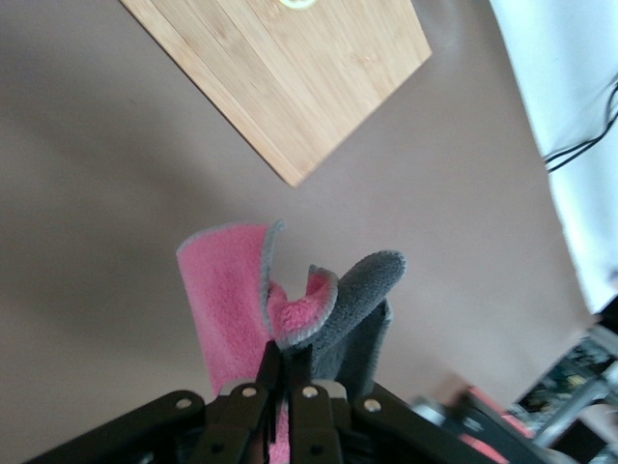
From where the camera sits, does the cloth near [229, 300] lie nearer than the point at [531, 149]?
yes
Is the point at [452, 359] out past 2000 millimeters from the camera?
no
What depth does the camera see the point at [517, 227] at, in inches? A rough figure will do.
29 inches
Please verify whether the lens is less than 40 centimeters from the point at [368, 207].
no
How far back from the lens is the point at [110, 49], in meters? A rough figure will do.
0.33 meters
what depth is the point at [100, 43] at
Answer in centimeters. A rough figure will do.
32 centimeters
